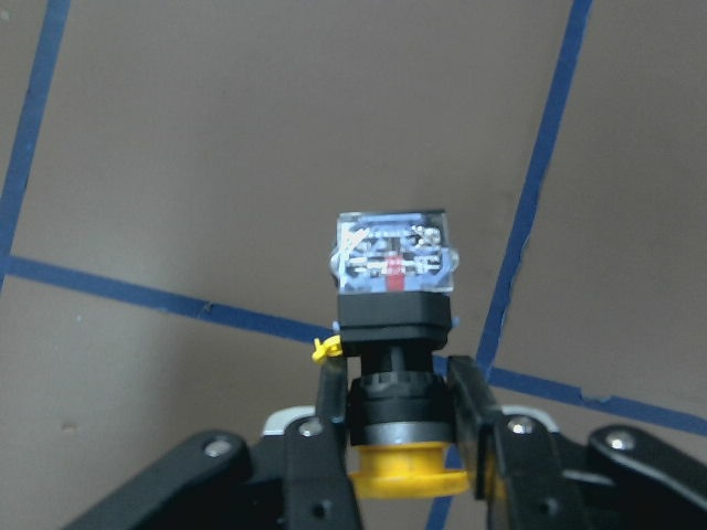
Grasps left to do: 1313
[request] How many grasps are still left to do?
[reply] There are 1313 grasps left to do.
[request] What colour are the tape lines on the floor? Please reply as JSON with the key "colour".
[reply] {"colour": "blue"}
[request] How far away from the viewer does pixel (495,239) sit? Reply in plain English.
[reply] It's about 257 mm away.
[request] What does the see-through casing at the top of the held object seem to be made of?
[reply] It seems to be made of clear plastic.
[request] What is the depth value of the spot seen at (394,315)? Reply in plain English.
[reply] The depth is 139 mm.
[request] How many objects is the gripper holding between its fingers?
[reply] The gripper is holding one object.
